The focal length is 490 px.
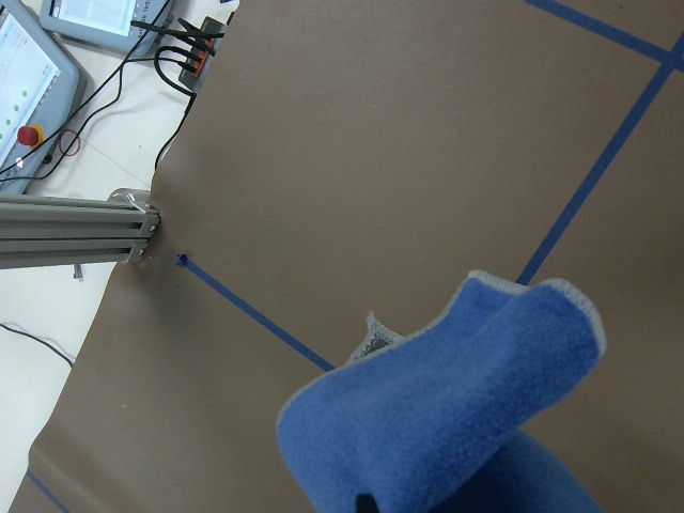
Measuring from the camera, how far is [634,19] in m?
0.403

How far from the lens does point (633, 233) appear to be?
410 millimetres

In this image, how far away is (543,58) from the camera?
16.88 inches

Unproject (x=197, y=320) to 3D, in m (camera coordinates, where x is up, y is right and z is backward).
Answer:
(-0.075, -0.168, -0.567)

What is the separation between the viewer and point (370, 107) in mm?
485

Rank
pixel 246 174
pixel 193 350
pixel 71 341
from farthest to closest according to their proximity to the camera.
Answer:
1. pixel 71 341
2. pixel 193 350
3. pixel 246 174

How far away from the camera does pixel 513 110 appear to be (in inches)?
17.29

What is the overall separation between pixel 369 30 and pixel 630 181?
27.5 centimetres

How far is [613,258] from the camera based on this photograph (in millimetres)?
416

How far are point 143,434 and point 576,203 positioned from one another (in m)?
0.546

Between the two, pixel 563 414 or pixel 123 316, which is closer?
pixel 563 414

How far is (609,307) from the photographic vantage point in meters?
0.418

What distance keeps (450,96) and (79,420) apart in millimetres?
597

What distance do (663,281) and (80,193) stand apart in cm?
76.3

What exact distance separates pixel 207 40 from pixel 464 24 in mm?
330

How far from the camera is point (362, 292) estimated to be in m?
0.497

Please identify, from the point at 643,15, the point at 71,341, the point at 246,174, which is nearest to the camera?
the point at 643,15

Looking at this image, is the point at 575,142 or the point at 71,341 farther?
the point at 71,341

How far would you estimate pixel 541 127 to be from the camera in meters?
0.432

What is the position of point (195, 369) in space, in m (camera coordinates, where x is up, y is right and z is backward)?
(-0.132, -0.171, -0.572)

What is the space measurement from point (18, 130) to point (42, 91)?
2.71 inches

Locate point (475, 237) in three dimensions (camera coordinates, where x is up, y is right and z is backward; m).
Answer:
(0.016, 0.121, -0.456)

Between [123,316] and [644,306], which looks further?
[123,316]
